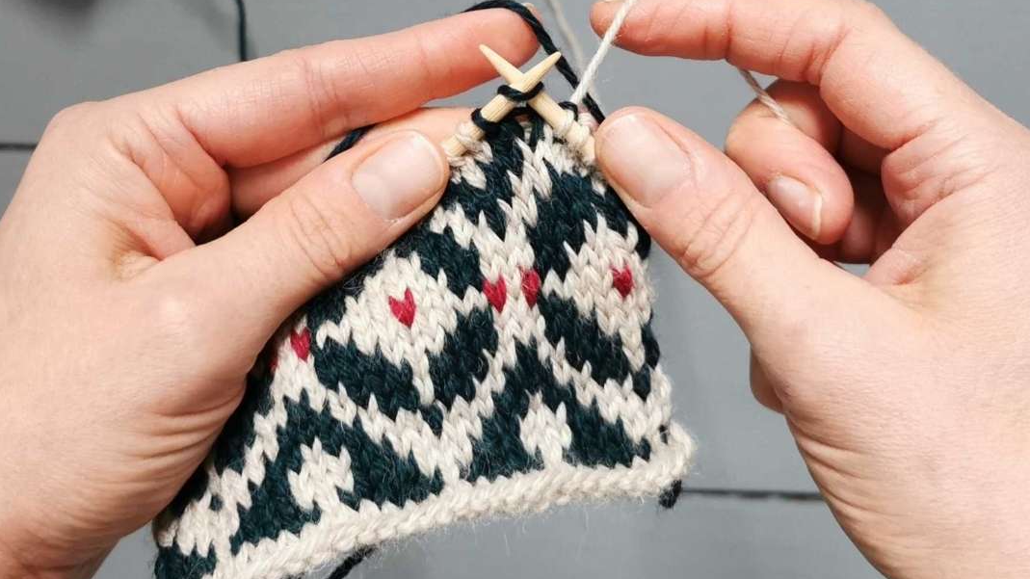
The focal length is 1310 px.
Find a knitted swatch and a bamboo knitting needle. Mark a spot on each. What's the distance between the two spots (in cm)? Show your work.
Knitted swatch: at (431, 396), depth ≈ 25.9 cm
Bamboo knitting needle: at (498, 102), depth ≈ 26.1 cm
Offset in the image plane ≈ 6.0 cm
Depth offset = 26.1 - 25.9 = 0.2 cm
Straight-line distance = √(offset in the image plane² + depth offset²) = √(6.0² + 0.2²) = 6.0 cm
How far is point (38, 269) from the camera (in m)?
0.264
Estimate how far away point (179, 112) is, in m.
0.278
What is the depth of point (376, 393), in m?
0.257
